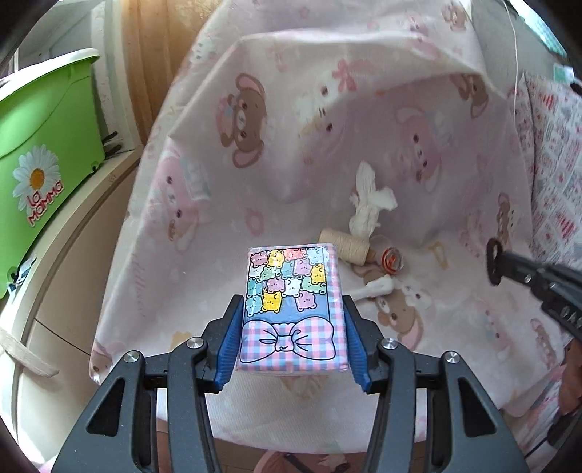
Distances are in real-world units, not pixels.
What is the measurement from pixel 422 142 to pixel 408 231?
9.6 centimetres

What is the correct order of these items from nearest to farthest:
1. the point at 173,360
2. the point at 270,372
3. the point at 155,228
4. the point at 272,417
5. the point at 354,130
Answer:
the point at 173,360 → the point at 270,372 → the point at 272,417 → the point at 155,228 → the point at 354,130

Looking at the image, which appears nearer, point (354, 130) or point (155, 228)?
point (155, 228)

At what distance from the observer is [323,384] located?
13.3cm

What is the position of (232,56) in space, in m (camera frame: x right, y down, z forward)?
(-0.058, -0.190, 0.163)

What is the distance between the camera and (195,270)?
0.605 feet

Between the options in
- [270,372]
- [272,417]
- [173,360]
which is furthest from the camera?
[272,417]

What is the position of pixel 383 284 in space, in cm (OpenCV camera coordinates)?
(8.1, 3.6, 18.0)

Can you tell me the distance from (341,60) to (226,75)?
0.372 feet

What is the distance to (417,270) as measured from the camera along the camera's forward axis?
196 mm

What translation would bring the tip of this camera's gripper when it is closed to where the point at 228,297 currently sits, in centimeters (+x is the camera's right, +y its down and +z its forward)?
(-5.1, 1.1, 5.0)

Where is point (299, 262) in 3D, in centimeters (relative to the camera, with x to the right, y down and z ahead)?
(0.5, 1.1, 12.0)

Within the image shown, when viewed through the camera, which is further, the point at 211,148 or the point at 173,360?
the point at 211,148

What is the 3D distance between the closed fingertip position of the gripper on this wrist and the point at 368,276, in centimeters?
9.8

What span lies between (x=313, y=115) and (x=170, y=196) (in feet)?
0.44

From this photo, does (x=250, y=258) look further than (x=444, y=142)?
No

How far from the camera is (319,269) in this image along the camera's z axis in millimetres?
117

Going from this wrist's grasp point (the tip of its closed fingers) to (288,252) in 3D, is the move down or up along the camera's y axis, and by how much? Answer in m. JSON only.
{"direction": "up", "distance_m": 0.029}

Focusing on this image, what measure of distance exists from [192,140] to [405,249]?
23.7 cm

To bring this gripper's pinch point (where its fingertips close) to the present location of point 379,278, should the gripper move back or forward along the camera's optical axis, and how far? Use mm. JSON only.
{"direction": "forward", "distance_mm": 63}

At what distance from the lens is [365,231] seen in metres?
0.21

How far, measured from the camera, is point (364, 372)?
6.8cm

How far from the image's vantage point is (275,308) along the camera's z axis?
0.340ft

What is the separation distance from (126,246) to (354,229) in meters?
0.25

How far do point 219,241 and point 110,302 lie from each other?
114 millimetres

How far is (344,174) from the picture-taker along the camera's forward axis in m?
0.21

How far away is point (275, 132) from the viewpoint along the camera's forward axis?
195mm
